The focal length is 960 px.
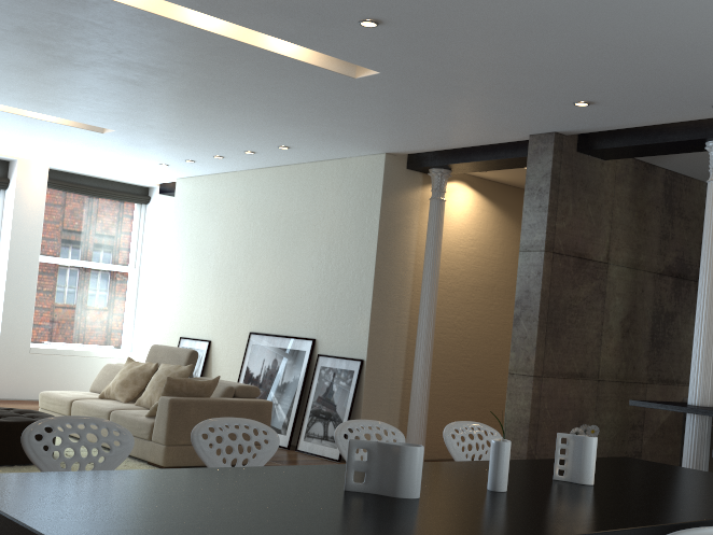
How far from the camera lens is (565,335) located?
25.7 feet

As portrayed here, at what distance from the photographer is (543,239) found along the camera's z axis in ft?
25.1

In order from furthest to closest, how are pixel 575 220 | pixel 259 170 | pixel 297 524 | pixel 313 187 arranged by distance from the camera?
1. pixel 259 170
2. pixel 313 187
3. pixel 575 220
4. pixel 297 524

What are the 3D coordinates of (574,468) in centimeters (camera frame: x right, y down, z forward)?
(85, 79, 370)

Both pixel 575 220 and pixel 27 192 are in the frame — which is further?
pixel 27 192

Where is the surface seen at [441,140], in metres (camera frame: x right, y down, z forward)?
(0.75, -1.12, 8.46)

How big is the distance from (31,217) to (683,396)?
8068 mm

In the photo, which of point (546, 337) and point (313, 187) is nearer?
point (546, 337)

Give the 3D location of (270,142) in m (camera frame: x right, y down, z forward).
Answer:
(-0.83, -1.21, 9.32)

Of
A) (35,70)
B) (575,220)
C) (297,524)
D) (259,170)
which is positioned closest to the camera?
(297,524)

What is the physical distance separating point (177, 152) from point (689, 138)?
5.50 metres

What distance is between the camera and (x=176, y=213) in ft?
40.2

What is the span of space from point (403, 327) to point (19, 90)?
4105 mm

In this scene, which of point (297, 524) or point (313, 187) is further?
point (313, 187)

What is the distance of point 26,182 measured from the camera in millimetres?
12089

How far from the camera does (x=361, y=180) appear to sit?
9.51 meters

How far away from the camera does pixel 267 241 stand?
10631mm

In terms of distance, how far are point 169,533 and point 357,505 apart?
729 millimetres

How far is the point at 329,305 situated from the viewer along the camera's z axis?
9676 mm

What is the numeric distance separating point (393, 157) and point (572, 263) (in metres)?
2.29

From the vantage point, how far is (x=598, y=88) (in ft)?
20.9

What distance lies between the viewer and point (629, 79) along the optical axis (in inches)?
239

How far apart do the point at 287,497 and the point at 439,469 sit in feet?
3.49
